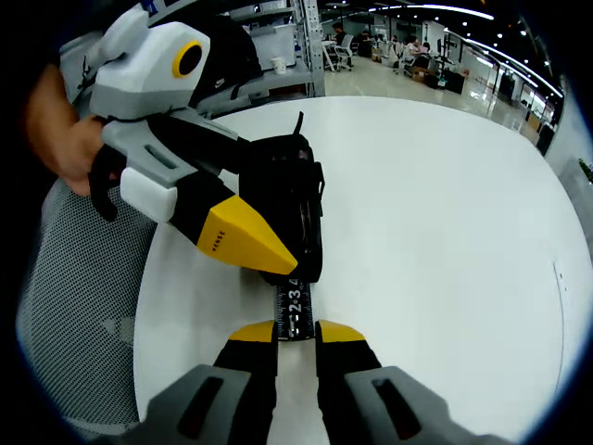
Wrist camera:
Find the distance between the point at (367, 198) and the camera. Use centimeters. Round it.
It's roughly 19cm from the lens.
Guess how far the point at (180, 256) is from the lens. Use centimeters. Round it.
Maybe 18cm.
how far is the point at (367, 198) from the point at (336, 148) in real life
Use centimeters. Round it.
Looks like 9cm.
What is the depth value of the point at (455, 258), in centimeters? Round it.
Maybe 14cm.
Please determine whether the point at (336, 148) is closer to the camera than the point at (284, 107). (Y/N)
Y
